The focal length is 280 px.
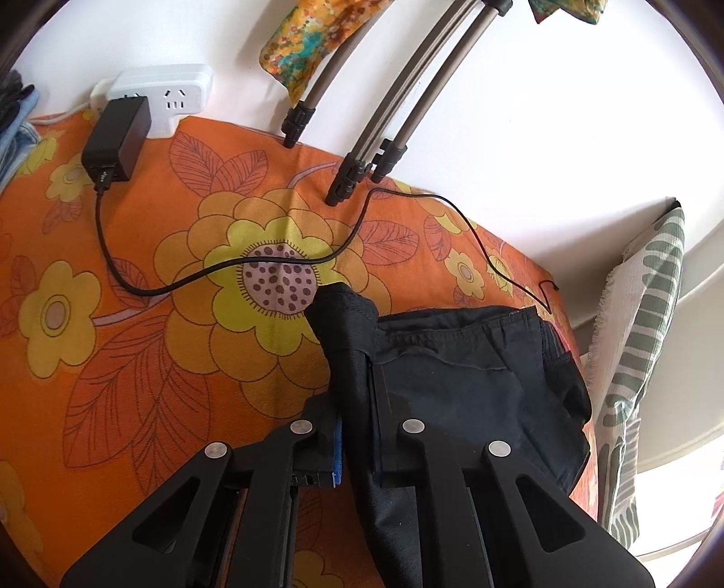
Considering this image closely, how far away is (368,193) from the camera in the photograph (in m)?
0.270

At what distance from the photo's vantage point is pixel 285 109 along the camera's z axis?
234mm

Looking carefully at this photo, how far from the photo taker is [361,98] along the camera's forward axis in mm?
228

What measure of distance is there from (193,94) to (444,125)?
0.256 m

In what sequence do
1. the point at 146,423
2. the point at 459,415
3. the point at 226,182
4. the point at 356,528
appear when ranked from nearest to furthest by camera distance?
the point at 146,423, the point at 356,528, the point at 459,415, the point at 226,182

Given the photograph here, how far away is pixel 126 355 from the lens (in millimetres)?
111

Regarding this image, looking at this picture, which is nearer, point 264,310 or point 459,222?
point 264,310

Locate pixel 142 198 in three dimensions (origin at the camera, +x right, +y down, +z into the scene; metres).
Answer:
(-0.160, -0.077, 0.152)

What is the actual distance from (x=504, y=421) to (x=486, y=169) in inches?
11.93

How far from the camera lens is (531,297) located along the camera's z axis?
39.1cm

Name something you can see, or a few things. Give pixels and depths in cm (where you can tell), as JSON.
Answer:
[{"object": "striped cloth", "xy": [647, 339]}, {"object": "white power strip", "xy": [167, 97], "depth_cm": 13.9}, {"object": "orange floral cover", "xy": [135, 362], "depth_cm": 11.3}, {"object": "black adapter", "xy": [117, 140]}]

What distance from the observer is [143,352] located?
117mm

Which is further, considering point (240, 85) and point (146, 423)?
point (240, 85)

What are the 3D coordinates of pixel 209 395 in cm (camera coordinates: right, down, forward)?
(-7.9, 5.1, 12.7)

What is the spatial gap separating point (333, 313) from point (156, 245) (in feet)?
0.428

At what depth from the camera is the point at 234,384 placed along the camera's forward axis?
0.451 ft

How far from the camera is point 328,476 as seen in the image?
6.6 cm

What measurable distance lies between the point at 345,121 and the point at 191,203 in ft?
0.592
